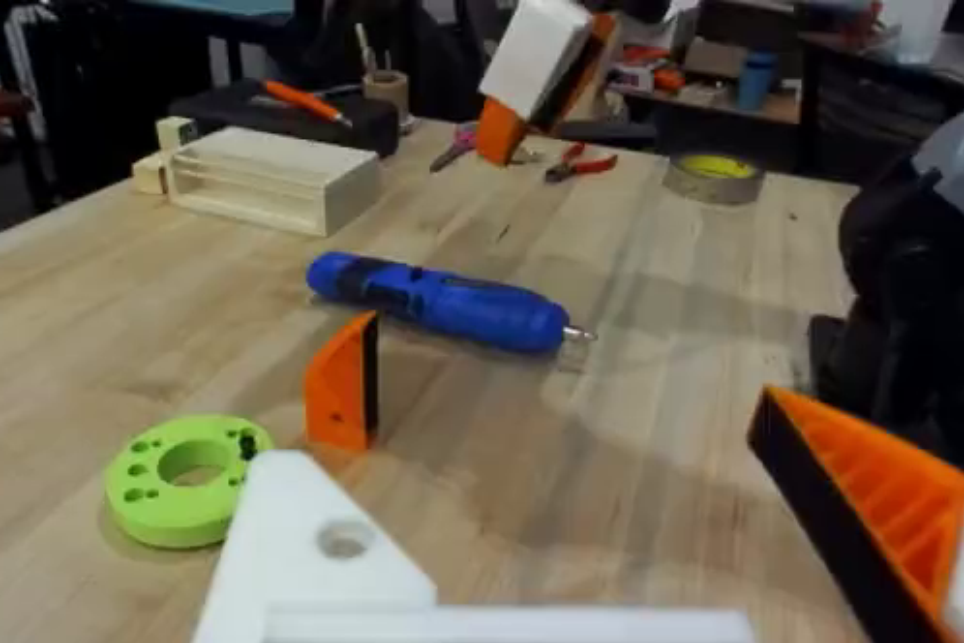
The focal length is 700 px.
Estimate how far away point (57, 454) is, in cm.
40.8
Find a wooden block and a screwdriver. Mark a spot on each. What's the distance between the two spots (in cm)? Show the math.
Wooden block: pixel (271, 181), depth ≈ 67.9 cm
Screwdriver: pixel (490, 312), depth ≈ 49.6 cm
Offset in the image plane ≈ 23.9 cm
Depth offset = 67.9 − 49.6 = 18.3 cm
Straight-line distance = √(offset in the image plane² + depth offset²) = √(23.9² + 18.3²) = 30.1 cm
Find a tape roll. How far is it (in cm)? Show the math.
Location: (711, 177)
Edges: (666, 170), (762, 186)
Span in pixels = √((762 − 666)² + (186 − 170)²) = 97 px
Real span ≈ 10.5 cm
Distance = focal length × real span / span in pixels = 700 × 10.5 / 97 = 75.8 cm
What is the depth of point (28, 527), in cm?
36.2
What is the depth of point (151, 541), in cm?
34.8
